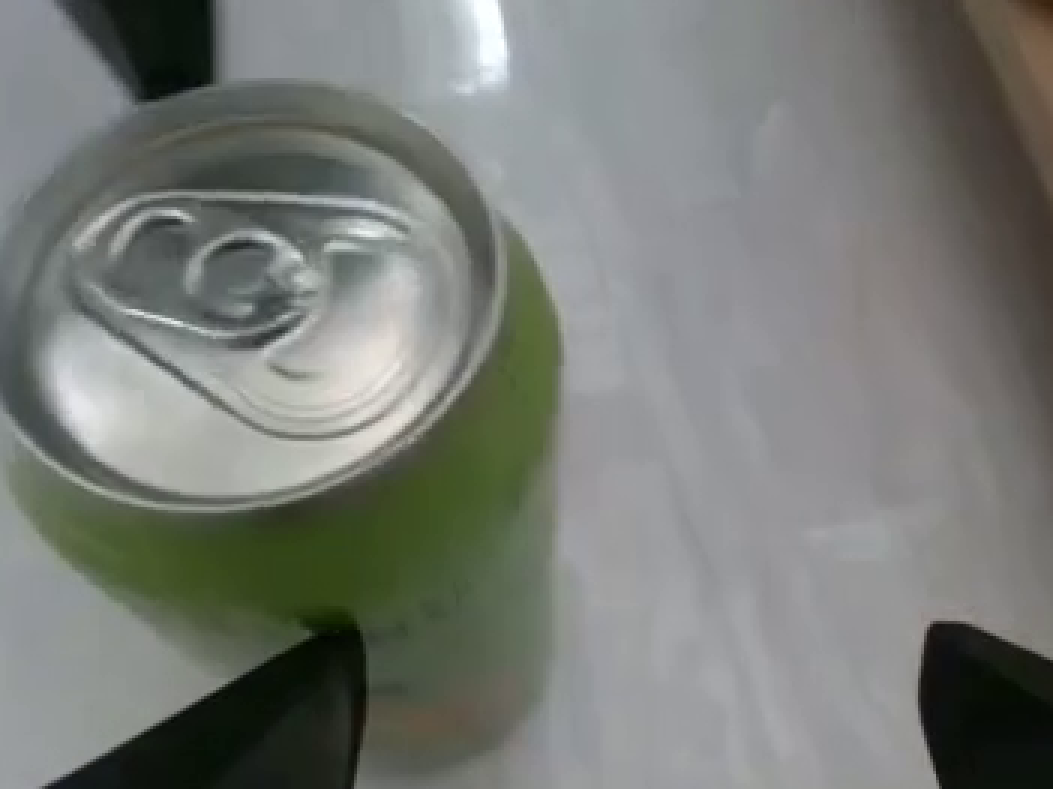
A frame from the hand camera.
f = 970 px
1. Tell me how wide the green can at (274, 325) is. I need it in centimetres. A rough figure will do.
Around 6 cm across.
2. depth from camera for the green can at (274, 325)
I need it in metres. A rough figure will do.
About 0.10 m.
